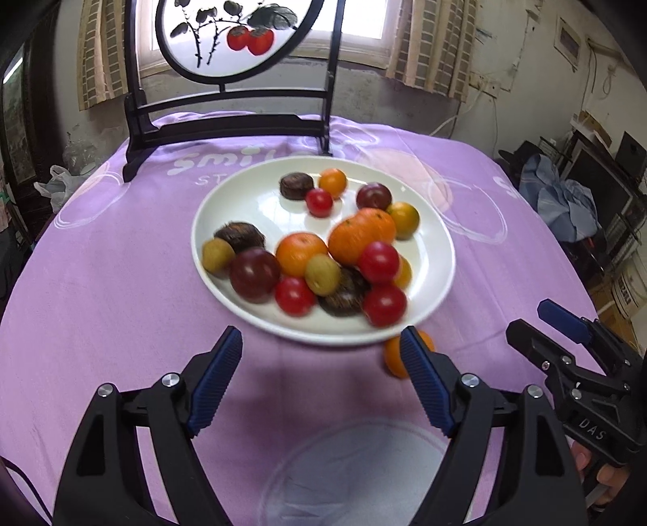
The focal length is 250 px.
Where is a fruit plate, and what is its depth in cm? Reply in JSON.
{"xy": [250, 196], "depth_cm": 27.2}
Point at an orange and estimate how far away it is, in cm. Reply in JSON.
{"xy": [295, 249], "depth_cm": 19.1}
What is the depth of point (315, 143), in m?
0.398
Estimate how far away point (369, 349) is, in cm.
18.4
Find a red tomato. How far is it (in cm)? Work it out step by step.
Pixel: (293, 294)
Endpoints: (282, 279), (305, 314)
Apparent span = sqrt((305 - 282)^2 + (314 - 279)^2) = 42 px
Physical span: about 3.0 cm
Depth = focal length * physical span / apparent span = 250 * 3.0 / 42 = 17.9 cm
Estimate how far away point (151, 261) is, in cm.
21.1
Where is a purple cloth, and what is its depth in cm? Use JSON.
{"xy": [313, 435], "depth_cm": 13.9}
